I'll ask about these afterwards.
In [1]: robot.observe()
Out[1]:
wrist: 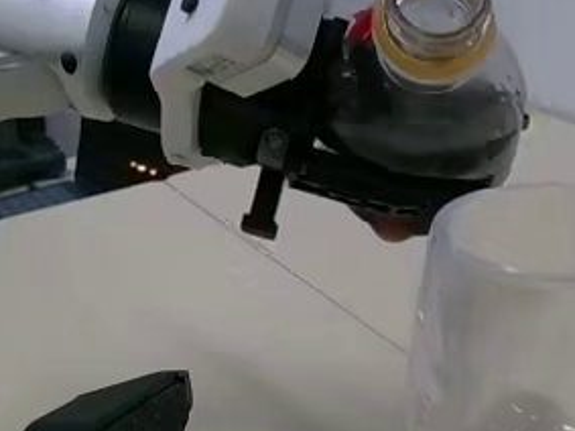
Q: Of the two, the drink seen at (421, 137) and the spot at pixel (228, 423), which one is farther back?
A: The spot at pixel (228, 423).
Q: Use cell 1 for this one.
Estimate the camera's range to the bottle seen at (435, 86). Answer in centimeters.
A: 23.1 cm.
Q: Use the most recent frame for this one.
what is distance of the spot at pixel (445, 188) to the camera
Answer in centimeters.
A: 25.7 cm.
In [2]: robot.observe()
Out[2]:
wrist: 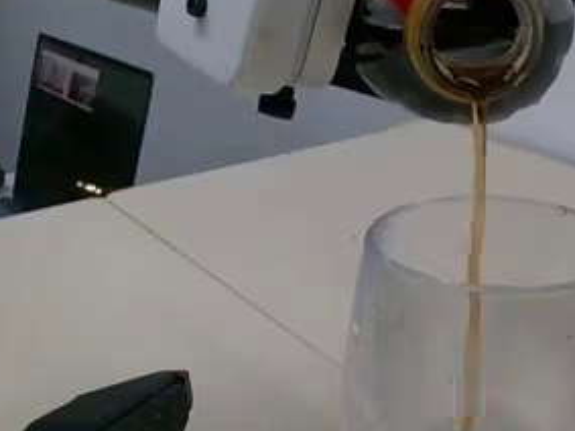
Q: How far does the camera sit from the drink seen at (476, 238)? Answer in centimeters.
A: 18.4 cm.
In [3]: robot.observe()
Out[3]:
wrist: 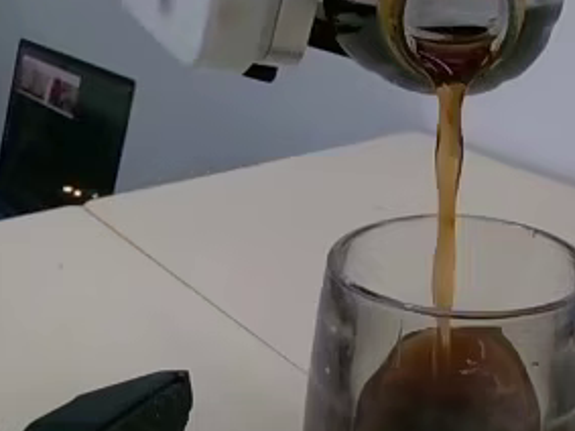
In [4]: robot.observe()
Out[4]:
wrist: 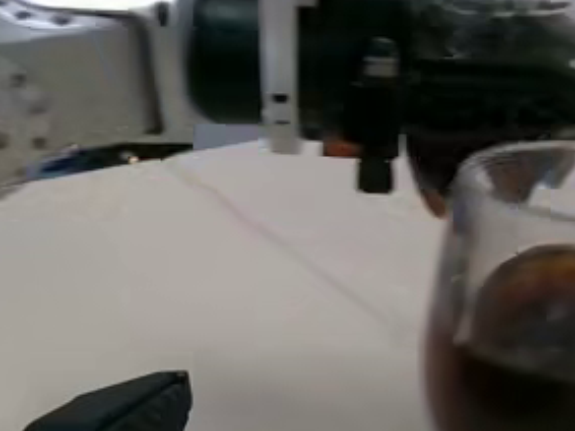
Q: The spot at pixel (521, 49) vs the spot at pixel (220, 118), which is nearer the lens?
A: The spot at pixel (521, 49).
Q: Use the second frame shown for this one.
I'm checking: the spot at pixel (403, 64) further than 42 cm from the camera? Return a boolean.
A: False
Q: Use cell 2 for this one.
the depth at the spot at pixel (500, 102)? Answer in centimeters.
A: 18.6 cm.
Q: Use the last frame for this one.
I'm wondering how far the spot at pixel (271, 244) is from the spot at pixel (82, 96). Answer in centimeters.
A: 34.0 cm.
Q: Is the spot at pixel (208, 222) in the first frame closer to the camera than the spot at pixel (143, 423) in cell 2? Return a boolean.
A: False
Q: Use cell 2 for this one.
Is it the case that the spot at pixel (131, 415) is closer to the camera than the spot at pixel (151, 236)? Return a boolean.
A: True
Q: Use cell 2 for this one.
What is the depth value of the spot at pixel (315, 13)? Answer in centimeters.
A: 18.6 cm.
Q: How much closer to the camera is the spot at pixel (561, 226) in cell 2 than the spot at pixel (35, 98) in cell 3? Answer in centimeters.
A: 98.7 cm.
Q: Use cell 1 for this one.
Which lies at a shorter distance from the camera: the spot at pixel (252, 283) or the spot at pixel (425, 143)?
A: The spot at pixel (425, 143).
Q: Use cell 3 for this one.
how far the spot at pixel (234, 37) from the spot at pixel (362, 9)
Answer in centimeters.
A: 2.8 cm.
